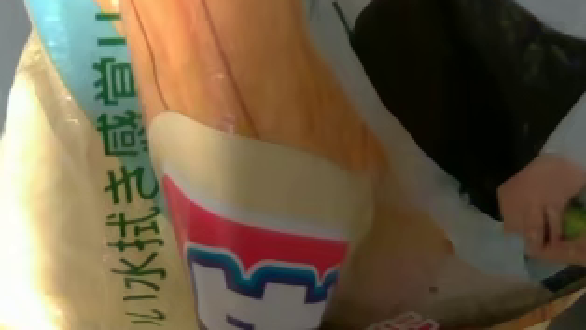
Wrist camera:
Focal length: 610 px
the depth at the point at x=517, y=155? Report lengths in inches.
3.1
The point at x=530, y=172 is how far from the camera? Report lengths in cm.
7.8
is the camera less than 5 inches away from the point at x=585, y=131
Yep
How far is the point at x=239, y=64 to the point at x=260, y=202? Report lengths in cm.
1.6
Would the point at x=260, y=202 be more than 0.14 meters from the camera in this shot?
Nope
